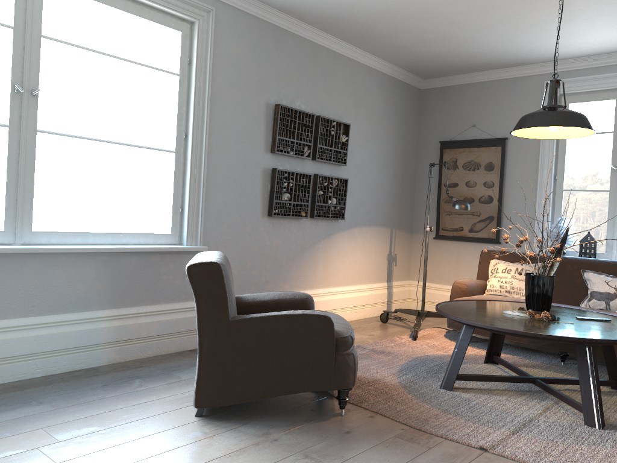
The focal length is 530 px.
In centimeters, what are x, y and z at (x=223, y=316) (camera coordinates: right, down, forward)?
(-42, 44, 266)

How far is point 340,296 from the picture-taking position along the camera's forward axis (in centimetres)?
538

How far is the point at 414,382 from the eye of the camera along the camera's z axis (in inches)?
136

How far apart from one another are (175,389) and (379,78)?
3967mm

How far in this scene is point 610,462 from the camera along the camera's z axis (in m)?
2.41

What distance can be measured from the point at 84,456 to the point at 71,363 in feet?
4.11

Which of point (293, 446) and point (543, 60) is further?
point (543, 60)

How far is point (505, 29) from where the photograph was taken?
180 inches

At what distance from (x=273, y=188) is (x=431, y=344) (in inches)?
73.7

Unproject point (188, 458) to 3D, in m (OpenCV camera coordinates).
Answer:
(-0.50, 0.96, 2.24)

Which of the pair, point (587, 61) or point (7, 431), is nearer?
point (7, 431)

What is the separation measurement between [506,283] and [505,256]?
38cm

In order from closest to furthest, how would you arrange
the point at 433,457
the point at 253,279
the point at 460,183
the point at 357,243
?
1. the point at 433,457
2. the point at 253,279
3. the point at 357,243
4. the point at 460,183

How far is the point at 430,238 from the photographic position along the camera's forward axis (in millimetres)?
6275

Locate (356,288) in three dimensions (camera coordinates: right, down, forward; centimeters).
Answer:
(50, 63, 559)

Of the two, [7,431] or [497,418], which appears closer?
[7,431]

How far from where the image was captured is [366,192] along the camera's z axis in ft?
18.6

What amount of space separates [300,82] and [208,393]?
10.0 feet

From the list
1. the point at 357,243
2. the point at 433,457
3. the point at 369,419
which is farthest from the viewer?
the point at 357,243

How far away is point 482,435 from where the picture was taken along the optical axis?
8.64 ft

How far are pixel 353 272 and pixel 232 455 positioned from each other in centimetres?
343

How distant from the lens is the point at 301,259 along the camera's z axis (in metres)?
4.95

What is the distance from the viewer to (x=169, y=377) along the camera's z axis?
10.8 ft
